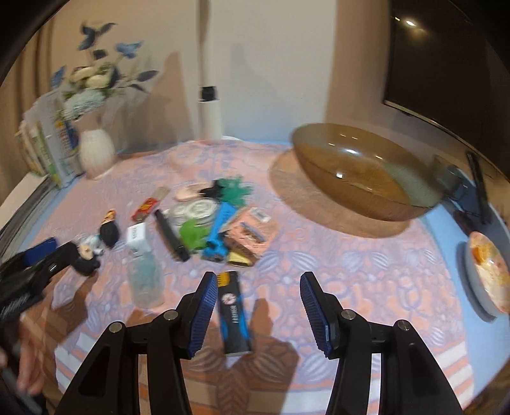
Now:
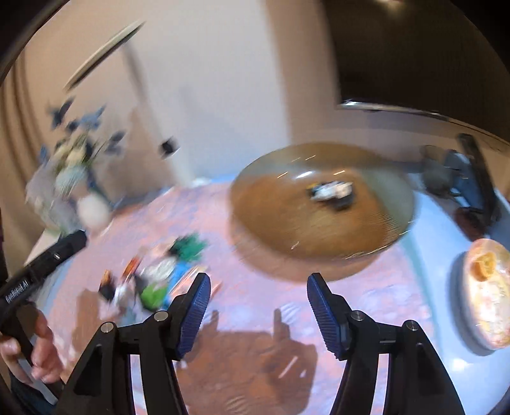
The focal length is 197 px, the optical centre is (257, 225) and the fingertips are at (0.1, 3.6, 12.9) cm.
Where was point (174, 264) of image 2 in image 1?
[216, 203]
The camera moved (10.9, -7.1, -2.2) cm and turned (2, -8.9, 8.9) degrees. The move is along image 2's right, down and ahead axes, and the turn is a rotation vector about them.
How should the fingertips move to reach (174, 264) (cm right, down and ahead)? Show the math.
In image 1: (216, 203)
Lens distortion: too large to triangulate
Estimated depth ≈ 27.6 cm
Right of the camera ≈ -12.5 cm
Down from the camera ≈ 5.8 cm
Offset = (right, down, depth) − fingertips = (-12.5, 5.8, 27.6) − (0.1, 3.6, 12.9) = (-12.6, 2.2, 14.7) cm
Would the fingertips close on that exact spot? no
